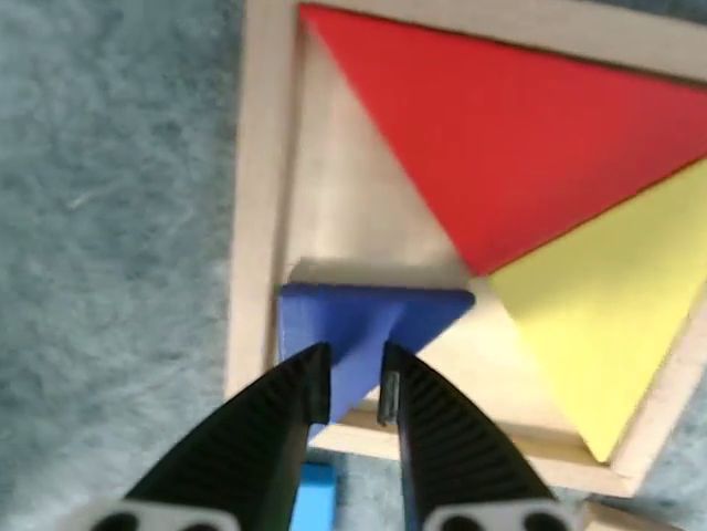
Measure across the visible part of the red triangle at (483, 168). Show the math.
True size ≈ 4.4 cm
Opposite edges: (465, 257), (510, 47)
Size in pixels = √((510 - 465)² + (257 - 47)²) = 215 px
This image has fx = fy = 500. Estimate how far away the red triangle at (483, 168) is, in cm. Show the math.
Depth = focal length · true size / size in pixels = 500 · 4.4 / 215 = 10.2 cm
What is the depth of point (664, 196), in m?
0.11
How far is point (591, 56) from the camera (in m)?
0.10
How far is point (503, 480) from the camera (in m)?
0.08
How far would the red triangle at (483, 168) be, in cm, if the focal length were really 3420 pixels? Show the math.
Depth = focal length · true size / size in pixels = 3420 · 4.4 / 215 = 70.0 cm
